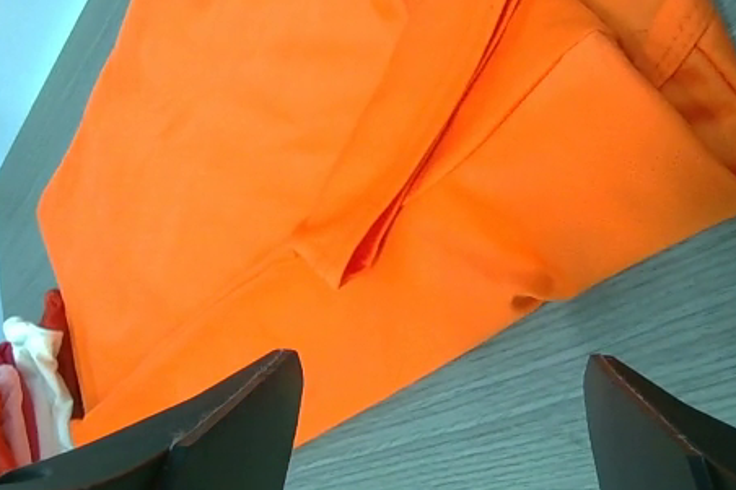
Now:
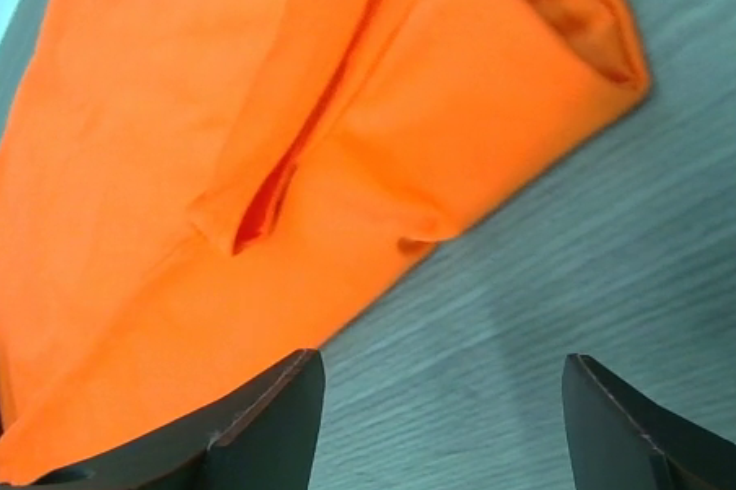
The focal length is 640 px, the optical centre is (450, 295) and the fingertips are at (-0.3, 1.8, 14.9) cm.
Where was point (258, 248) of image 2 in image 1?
[361, 280]
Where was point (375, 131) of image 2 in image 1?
[487, 187]
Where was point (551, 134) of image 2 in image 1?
[672, 216]
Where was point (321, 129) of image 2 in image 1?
[431, 177]
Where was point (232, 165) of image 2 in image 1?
[336, 198]
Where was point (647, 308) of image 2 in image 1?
out of view
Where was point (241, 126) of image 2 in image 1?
[345, 161]
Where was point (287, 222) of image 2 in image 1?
[391, 259]
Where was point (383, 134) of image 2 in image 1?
[495, 191]
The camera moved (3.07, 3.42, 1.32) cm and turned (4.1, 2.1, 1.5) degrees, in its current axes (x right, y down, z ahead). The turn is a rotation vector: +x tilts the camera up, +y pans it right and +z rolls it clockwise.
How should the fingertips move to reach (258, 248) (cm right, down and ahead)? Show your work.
In image 1: (361, 280)
Lens distortion: small
Without the rotation = (361, 280) rotated by (-4.1, -2.1, -1.5) degrees = (337, 329)
Parallax in y = 329 - 248 = 81 px
Pixels from centre = 329 - 295 = 34 px
Depth = (focal length · move down - pixels from centre · move ahead) / parallax = (640 · 3.42 - 34 · 1.32) / 81 = (2188.8 - 44.88) / 81 = 2143.92 / 81 = 26.5 cm
Right of the camera = (x - centre x) · depth / focal length = (258 - 450) · 26.5 / 640 = -8.0 cm
Down from the camera = (y - centre y) · depth / focal length = (248 - 295) · 26.5 / 640 = -1.9 cm
Offset = (right, down, depth) - fingertips = (-8.0, -1.9, 26.5) - (-0.3, 1.8, 14.9) = (-7.7, -3.7, 11.6) cm
Between the fingers? no
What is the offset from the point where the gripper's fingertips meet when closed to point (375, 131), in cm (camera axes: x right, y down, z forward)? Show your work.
In image 1: (487, 187)
Lens distortion: small
Without the rotation = (487, 187) rotated by (-4.1, -2.1, -1.5) degrees = (461, 233)
Parallax in y = 233 - 131 = 102 px
Pixels from centre = 233 - 295 = -62 px
Depth = (focal length · move down - pixels from centre · move ahead) / parallax = (640 · 3.42 - (-62) · 1.32) / 102 = (2188.8 - (-81.84)) / 102 = 2270.64 / 102 = 22.3 cm
Right of the camera = (x - centre x) · depth / focal length = (375 - 450) · 22.3 / 640 = -2.6 cm
Down from the camera = (y - centre y) · depth / focal length = (131 - 295) · 22.3 / 640 = -5.7 cm
Offset = (right, down, depth) - fingertips = (-2.6, -5.7, 22.3) - (-0.3, 1.8, 14.9) = (-2.3, -7.5, 7.4) cm
Between the fingers? no
